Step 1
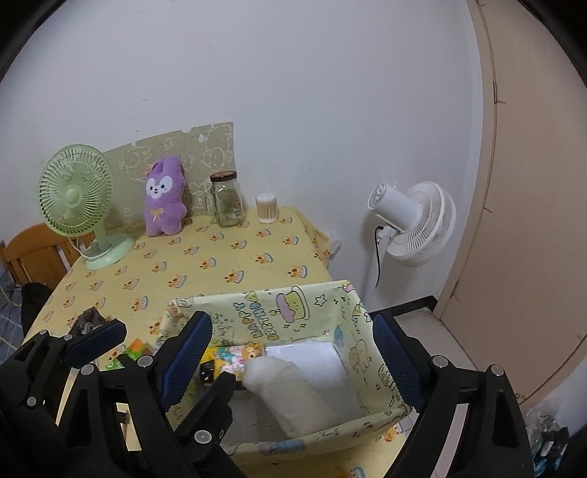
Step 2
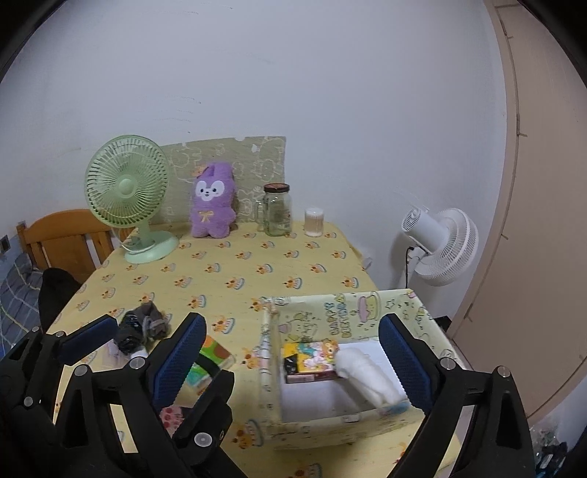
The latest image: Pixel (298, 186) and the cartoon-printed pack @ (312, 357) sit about 567 mm from each other.
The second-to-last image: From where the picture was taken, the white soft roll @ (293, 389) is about 167 mm away.
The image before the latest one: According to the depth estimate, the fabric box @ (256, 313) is 233 mm from the camera.
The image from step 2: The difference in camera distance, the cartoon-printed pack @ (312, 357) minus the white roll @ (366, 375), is 64 mm.
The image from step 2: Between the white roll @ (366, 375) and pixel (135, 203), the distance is 535 mm.
